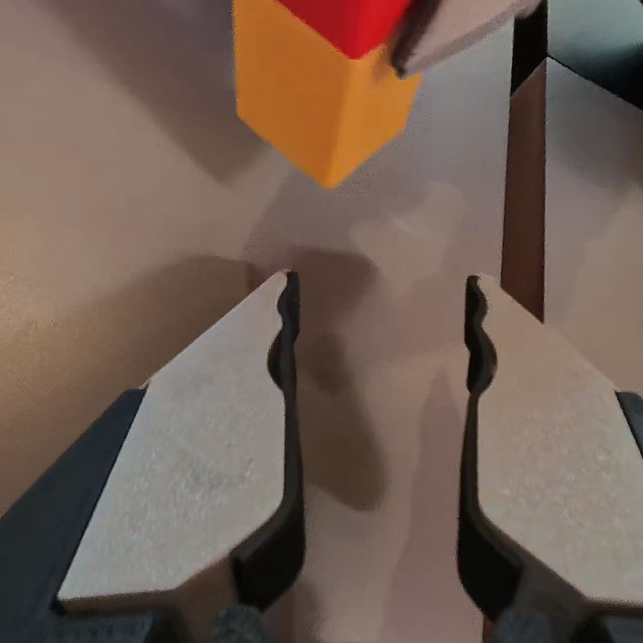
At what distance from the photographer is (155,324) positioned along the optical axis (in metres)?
0.157

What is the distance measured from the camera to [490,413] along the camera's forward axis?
0.086m

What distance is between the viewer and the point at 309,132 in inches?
4.88

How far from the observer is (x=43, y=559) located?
0.071 m

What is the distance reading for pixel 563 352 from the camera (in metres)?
0.097

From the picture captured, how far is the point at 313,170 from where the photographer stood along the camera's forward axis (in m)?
0.133

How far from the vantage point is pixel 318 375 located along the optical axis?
0.544 feet

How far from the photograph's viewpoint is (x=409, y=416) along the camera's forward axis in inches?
6.71

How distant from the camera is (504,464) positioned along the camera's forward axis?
3.00 inches
